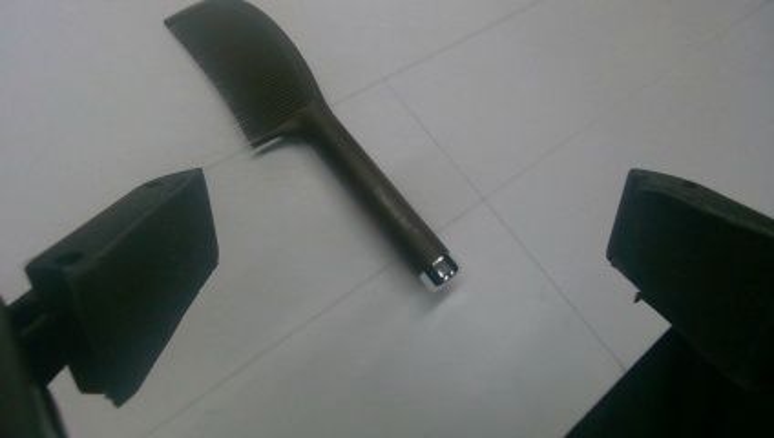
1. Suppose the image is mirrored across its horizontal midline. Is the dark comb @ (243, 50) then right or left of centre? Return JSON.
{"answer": "left"}
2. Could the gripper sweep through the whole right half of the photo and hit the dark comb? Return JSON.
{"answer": "no"}
